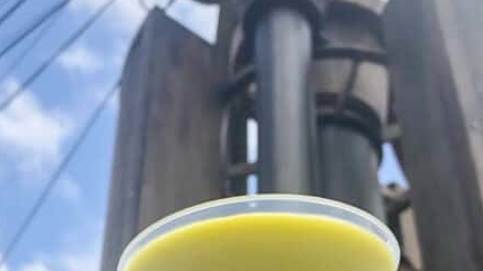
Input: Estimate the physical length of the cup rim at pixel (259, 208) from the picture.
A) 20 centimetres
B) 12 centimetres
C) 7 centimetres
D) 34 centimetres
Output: C
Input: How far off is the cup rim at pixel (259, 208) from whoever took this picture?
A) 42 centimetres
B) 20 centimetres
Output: A
